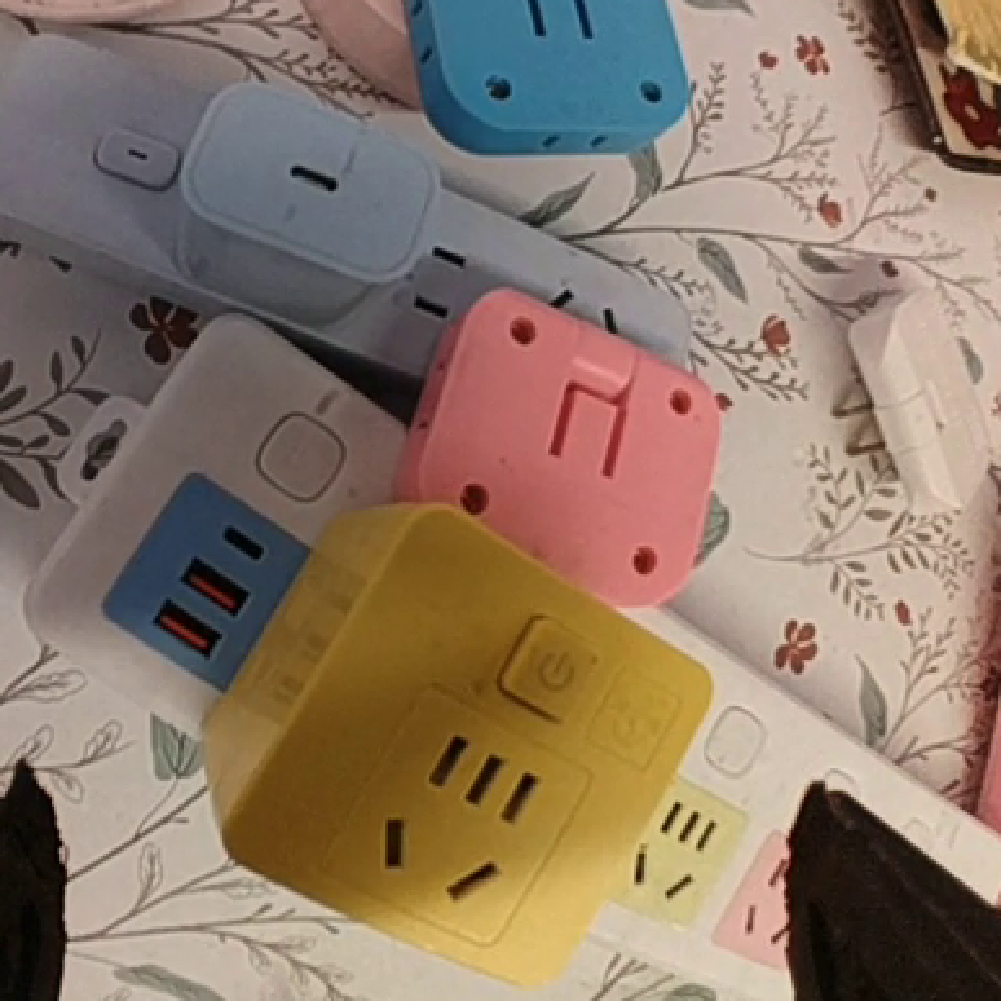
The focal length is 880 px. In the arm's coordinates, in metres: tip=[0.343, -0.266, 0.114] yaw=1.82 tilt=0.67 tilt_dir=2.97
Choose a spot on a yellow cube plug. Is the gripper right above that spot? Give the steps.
Yellow cube plug: pixel (448, 738)
Spot straight below the gripper: (381, 804)
Error right in the image ~ 0.009 m
Error up in the image ~ 0.009 m
Image right, in the arm's axes = (cos(yaw), sin(yaw)) = (cos(1.82), sin(1.82)) = (-0.247, 0.969)
Image up, in the arm's axes = (-sin(yaw), cos(yaw)) = (-0.969, -0.247)
Move = error right * image right + error up * image up = 0.009 * (-0.247, 0.969) + 0.009 * (-0.969, -0.247) = (-0.011, 0.006) m
Target = tip + move = (0.343, -0.266) + (-0.011, 0.006) = (0.332, -0.260) m
Distance to move = sqrt((-0.011)**2 + 0.006**2) = 0.013 m
Lined up (within 0.02 m)? 0.013 < 0.02, so yes
